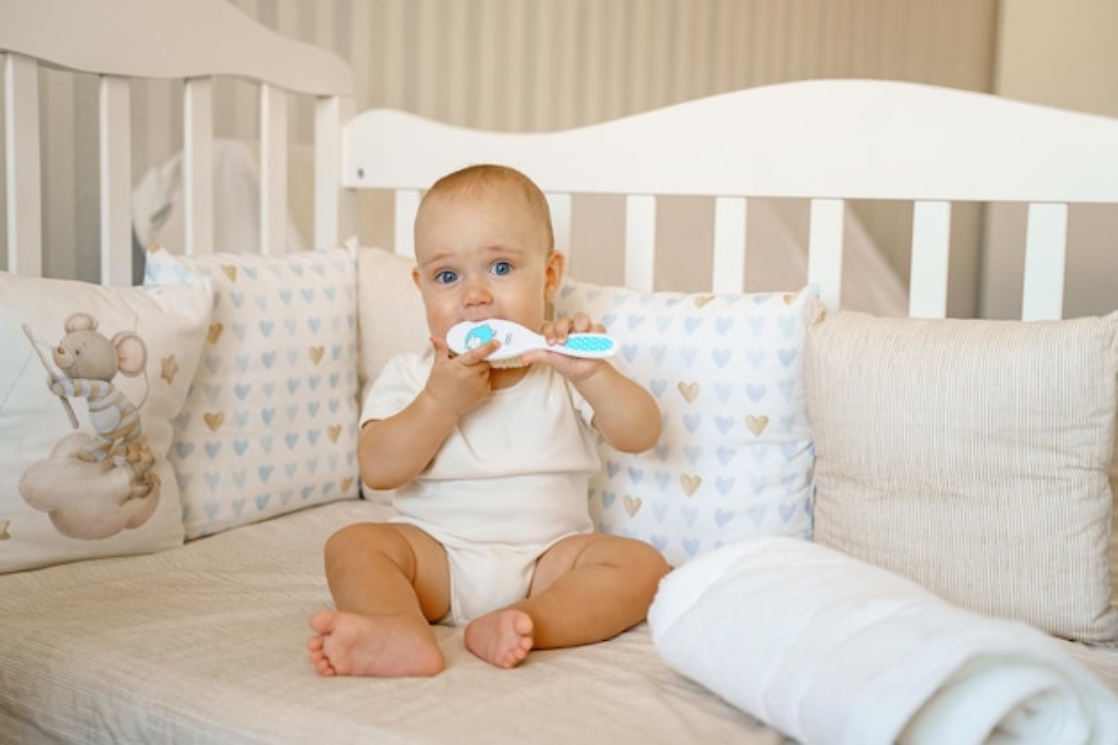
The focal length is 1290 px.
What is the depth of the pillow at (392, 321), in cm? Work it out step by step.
Edge pixels: (361, 247), (364, 397)
Actual span ≈ 17.5 cm
Span in pixels = √((364 − 361)² + (397 − 247)²) = 150 px
Distance from the camera = focal length × actual span ÷ span in pixels = 1290 × 17.5 ÷ 150 = 150.5 cm
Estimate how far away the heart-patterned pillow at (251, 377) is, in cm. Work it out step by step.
Edge pixels: (250, 255), (250, 524)
Actual span ≈ 29.5 cm
Span in pixels = 524 − 255 = 269 px
Distance from the camera = focal length × actual span ÷ span in pixels = 1290 × 29.5 ÷ 269 = 141.5 cm
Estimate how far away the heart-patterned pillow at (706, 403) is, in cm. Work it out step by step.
Edge pixels: (676, 292), (676, 565)
Actual span ≈ 26.6 cm
Span in pixels = 565 − 292 = 273 px
Distance from the camera = focal length × actual span ÷ span in pixels = 1290 × 26.6 ÷ 273 = 125.7 cm
